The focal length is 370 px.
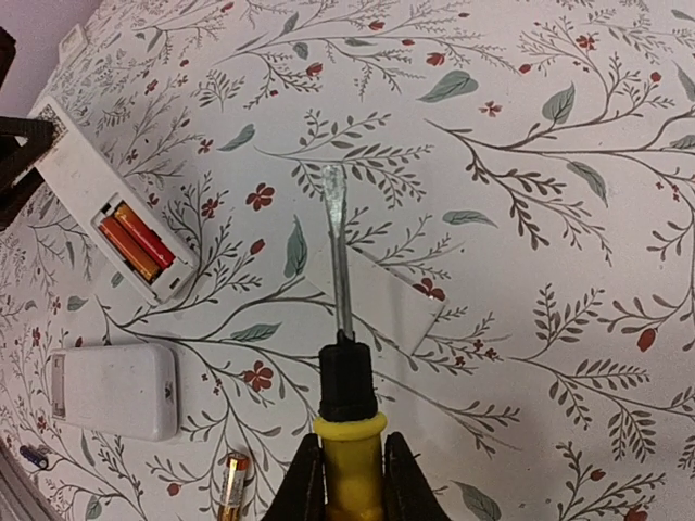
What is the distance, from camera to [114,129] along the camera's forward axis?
0.281m

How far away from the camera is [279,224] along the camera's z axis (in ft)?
0.623

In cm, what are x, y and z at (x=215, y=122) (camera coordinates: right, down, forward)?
(-9.2, -9.4, 23.2)

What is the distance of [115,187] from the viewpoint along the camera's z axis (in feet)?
0.558

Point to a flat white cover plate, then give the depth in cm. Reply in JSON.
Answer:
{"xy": [380, 295], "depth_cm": 16.2}

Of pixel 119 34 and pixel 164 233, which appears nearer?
pixel 164 233

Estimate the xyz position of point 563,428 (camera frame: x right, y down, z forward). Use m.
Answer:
(0.087, 0.069, 0.123)

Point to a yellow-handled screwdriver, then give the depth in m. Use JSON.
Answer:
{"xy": [350, 461], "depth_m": 0.078}

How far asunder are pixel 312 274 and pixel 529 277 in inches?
3.88

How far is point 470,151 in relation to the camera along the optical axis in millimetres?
169

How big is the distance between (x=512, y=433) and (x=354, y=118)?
0.570 ft

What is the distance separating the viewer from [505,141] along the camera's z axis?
0.541 ft

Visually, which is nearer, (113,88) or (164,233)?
(164,233)

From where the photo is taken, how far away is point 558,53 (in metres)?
0.169

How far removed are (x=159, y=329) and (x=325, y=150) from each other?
0.141m

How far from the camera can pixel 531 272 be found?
5.71 inches

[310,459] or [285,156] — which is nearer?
[310,459]

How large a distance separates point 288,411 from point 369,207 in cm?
10.4

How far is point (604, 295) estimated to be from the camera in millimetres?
132
